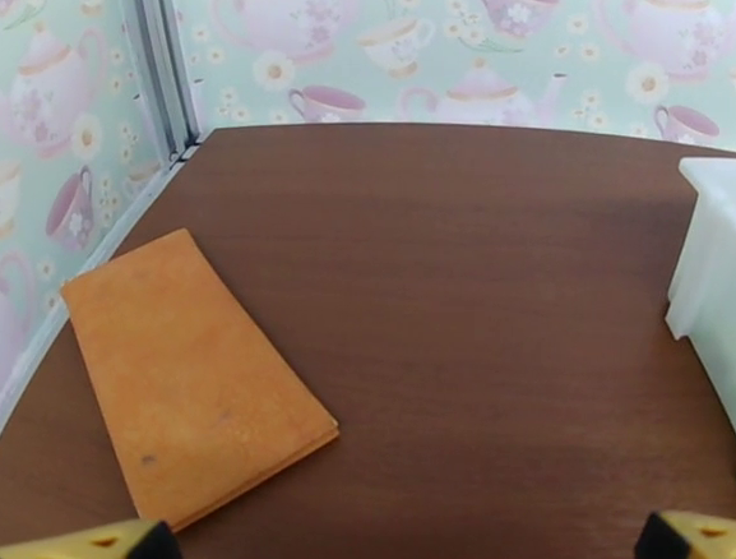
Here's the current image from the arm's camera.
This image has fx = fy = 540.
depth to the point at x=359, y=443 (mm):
204
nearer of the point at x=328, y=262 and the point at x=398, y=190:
point at x=328, y=262
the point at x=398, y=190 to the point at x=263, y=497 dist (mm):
212
